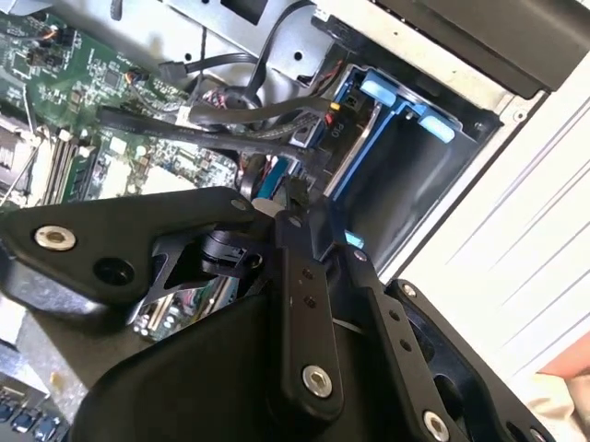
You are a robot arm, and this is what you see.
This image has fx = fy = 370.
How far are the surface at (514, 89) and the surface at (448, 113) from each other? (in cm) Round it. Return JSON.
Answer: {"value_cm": 3}
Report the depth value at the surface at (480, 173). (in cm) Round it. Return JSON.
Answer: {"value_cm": 16}
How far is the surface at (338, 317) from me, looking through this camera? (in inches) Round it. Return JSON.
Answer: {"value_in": 4}
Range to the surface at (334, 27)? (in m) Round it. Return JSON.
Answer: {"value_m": 0.16}
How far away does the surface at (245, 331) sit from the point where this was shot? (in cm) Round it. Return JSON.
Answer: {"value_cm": 8}
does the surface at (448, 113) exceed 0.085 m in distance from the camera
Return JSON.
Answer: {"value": true}
